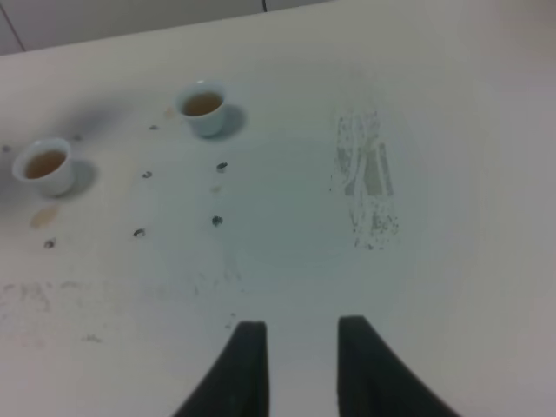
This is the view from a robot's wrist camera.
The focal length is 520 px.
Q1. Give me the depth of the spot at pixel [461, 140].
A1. From the lens, the spot at pixel [461, 140] is about 48.9 cm away.

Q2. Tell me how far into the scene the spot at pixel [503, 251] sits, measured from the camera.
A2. The z-distance from the camera to the spot at pixel [503, 251] is 40.6 cm.

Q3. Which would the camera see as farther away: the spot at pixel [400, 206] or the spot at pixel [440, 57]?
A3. Comparing how far the spot at pixel [400, 206] and the spot at pixel [440, 57] are from the camera, the farther is the spot at pixel [440, 57].

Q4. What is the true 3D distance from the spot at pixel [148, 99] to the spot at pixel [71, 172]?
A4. The Euclidean distance from the spot at pixel [148, 99] to the spot at pixel [71, 172] measures 14.4 cm.

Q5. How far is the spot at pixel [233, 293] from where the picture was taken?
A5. Looking through the camera, the spot at pixel [233, 293] is about 42.4 cm away.

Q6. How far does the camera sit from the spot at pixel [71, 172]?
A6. In camera coordinates, the spot at pixel [71, 172] has a depth of 52.4 cm.

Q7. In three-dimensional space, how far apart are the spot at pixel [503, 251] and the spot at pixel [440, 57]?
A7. The estimated distance from the spot at pixel [440, 57] to the spot at pixel [503, 251] is 25.9 cm.

